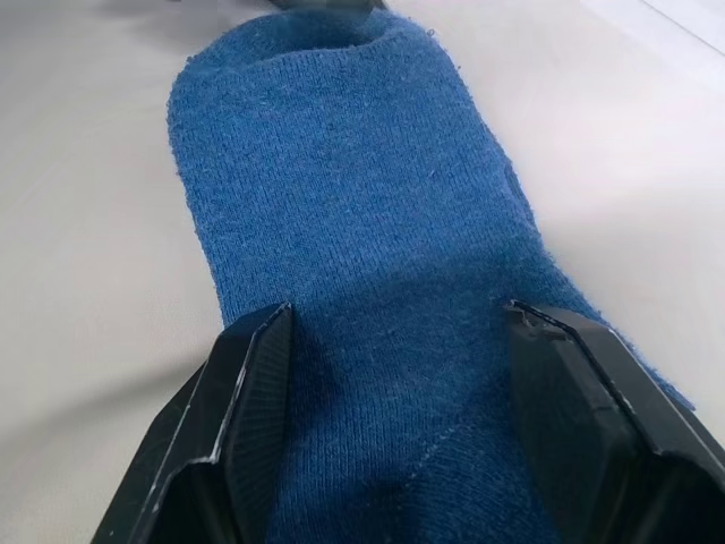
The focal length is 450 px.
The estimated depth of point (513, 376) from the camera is 8.9cm.
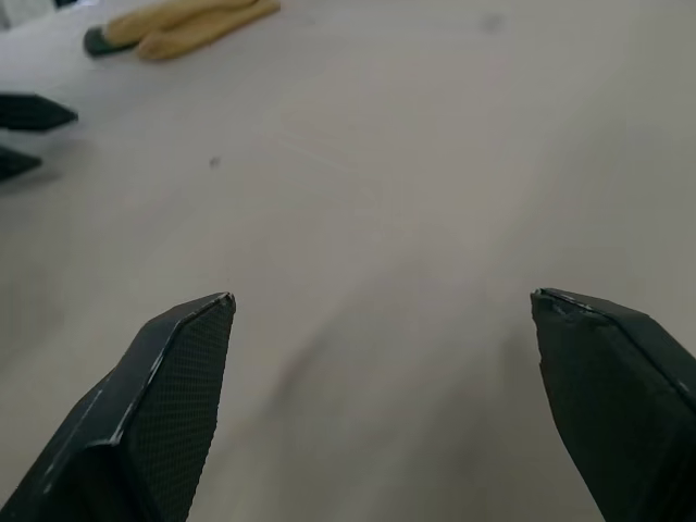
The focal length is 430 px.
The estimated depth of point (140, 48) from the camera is 39.2cm.
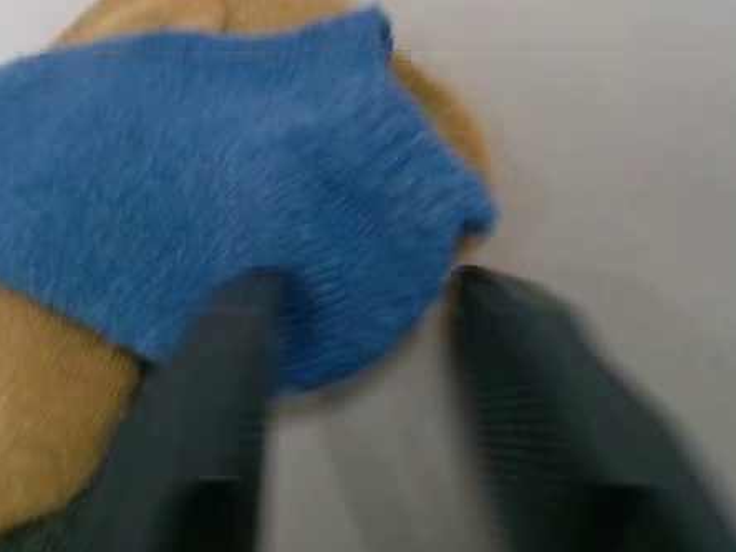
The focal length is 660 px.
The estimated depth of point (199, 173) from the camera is 12.1cm.
